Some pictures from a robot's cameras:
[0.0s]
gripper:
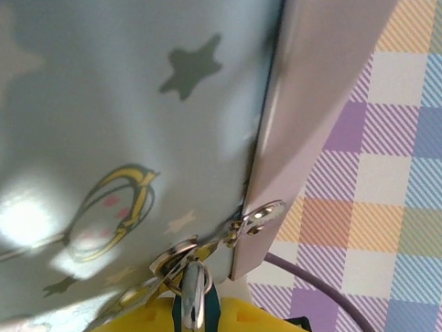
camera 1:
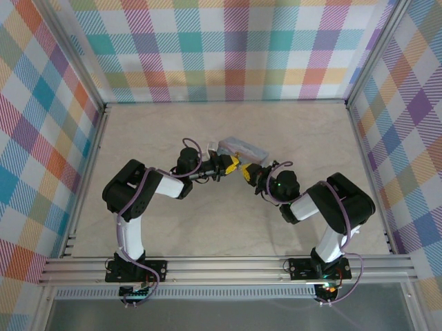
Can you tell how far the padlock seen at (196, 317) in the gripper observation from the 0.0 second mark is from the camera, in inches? 2.8 inches
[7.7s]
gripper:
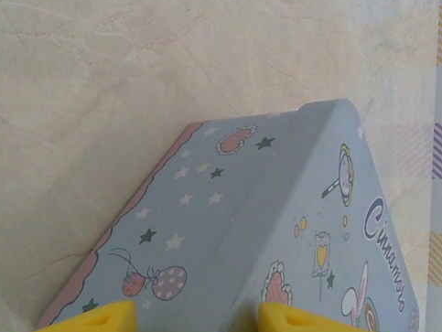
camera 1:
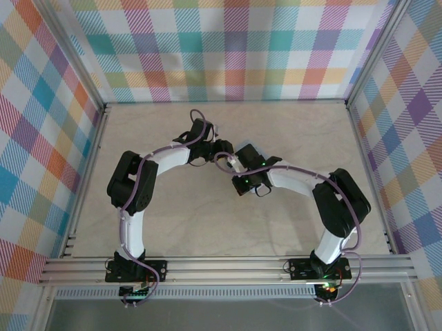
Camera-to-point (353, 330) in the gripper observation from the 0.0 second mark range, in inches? 26.6 inches
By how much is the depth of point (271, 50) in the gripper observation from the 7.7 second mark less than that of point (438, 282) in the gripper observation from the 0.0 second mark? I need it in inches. 17.4 inches
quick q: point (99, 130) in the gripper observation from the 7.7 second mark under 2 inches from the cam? No
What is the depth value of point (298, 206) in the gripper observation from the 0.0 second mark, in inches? 26.5 inches
